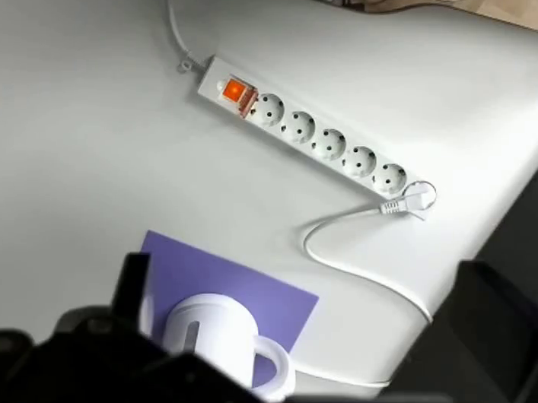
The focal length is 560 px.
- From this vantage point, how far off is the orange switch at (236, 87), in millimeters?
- Depth: 659 millimeters.
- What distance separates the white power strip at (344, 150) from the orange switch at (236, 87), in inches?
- Estimated: 6.0 inches.
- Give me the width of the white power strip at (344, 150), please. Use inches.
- I'd estimate 2.0 inches.
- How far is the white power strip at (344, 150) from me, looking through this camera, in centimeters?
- Its depth is about 68.0 centimeters.
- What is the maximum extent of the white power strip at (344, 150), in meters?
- I'd guess 0.287 meters.
